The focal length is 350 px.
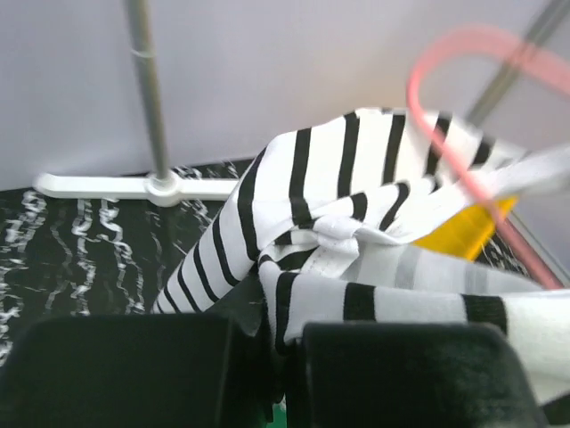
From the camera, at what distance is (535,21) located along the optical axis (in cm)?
65.9

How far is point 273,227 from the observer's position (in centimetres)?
12.4

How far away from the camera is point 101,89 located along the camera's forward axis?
46.6cm

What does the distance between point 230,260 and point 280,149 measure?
0.048 m

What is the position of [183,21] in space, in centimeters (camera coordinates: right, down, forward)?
(-12.9, -24.7, 43.5)

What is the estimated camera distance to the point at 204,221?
1.860 ft

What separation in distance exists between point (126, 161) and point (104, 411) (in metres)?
0.615

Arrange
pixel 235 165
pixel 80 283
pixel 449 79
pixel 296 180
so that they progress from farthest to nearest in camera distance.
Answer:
pixel 449 79
pixel 235 165
pixel 80 283
pixel 296 180

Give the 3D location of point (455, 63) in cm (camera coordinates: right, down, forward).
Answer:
(33.3, -30.2, 67.6)

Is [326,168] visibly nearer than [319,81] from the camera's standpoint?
Yes

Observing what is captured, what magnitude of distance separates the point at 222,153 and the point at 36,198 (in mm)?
305

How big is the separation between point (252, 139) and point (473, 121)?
55.5cm

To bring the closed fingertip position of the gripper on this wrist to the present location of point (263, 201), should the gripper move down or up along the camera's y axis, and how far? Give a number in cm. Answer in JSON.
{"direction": "up", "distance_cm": 2.5}

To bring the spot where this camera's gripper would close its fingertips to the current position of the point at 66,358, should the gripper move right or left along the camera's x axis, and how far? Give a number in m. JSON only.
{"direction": "left", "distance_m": 0.018}

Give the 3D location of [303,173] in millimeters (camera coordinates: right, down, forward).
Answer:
(7, -17, 135)

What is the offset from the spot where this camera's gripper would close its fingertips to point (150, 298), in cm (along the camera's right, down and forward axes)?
(-18.6, 9.2, 32.8)

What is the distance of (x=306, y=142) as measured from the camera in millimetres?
140

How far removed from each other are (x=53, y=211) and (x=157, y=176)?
16.6cm

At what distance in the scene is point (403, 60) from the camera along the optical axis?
2.034 feet

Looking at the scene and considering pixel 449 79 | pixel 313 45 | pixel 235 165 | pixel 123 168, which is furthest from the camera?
pixel 449 79

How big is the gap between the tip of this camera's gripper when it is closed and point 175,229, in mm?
437

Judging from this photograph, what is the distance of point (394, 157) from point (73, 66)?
45.5cm

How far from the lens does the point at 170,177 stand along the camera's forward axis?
0.555m

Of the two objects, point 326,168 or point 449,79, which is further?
point 449,79

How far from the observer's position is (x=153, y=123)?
0.454 m

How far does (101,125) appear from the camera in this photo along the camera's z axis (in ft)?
1.669
